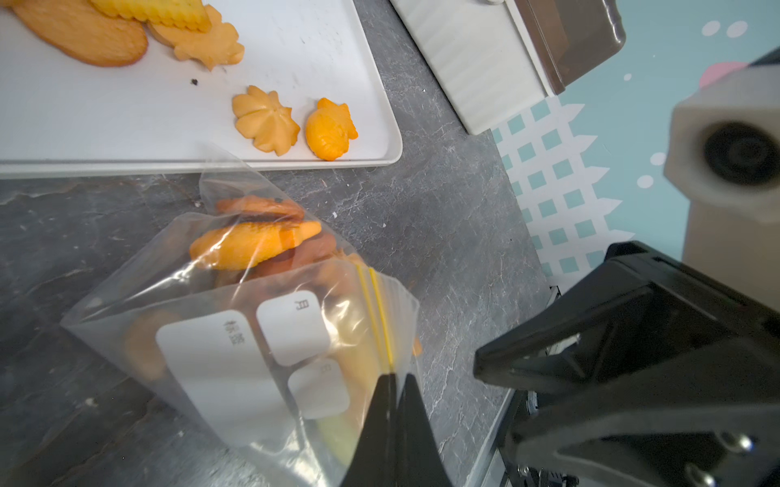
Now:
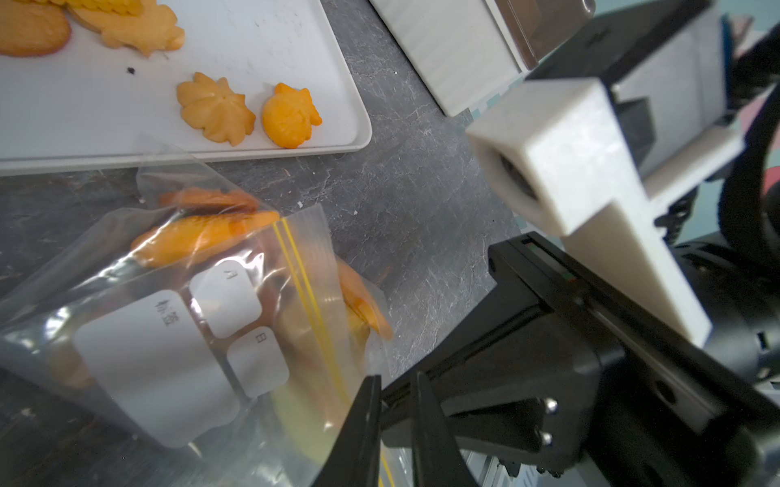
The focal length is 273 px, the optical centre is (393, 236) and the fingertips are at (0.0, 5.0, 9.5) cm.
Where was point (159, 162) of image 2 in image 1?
[218, 169]
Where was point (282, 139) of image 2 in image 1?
[323, 152]
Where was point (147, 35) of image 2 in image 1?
[212, 50]
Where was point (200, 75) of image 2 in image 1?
[253, 88]
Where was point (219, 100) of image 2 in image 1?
[270, 112]
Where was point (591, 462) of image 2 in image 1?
out of view
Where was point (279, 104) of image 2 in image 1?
[322, 118]
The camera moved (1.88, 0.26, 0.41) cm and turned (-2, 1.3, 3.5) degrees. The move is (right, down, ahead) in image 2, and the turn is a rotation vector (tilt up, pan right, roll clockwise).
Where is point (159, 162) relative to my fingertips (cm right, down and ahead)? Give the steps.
Match in image 1: (218, 169)
Lens distortion: small
Without the rotation = (218, 169) rotated by (2, -1.3, -3.5) degrees = (203, 169)
Disparity in x = 203 - 159 = 44 px
Pixels from centre = 203 - 393 = -190 px
Depth = (focal length * move right - pixels from centre * move ahead) / disparity = (273 * 1.88 - (-190) * 0.41) / 44 = (513.24 - (-77.9)) / 44 = 591.14 / 44 = 13.4 cm
Right of the camera: about -11.5 cm
Down from the camera: about -3.4 cm
From the fingertips = (right, down, depth) - fingertips = (-11.5, -3.4, 13.4) - (0.0, 5.0, 9.5) = (-11.5, -8.4, 3.9) cm
If I closed now, would that point be between the fingertips? no
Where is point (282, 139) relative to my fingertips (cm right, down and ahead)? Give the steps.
Match in image 1: (323, 152)
Lens distortion: small
Without the rotation = (323, 152) rotated by (2, -1.3, -3.5) degrees = (310, 146)
Disparity in x = 310 - 282 = 28 px
Pixels from centre = 310 - 393 = -83 px
Depth = (focal length * move right - pixels from centre * move ahead) / disparity = (273 * 1.88 - (-83) * 0.41) / 28 = (513.24 - (-34.03)) / 28 = 547.27 / 28 = 19.5 cm
Right of the camera: about -7.9 cm
Down from the camera: about -6.5 cm
From the fingertips = (right, down, depth) - fingertips = (-7.9, -6.5, 19.5) - (0.0, 5.0, 9.5) = (-7.9, -11.5, 10.0) cm
If I closed now, would that point be between the fingertips? no
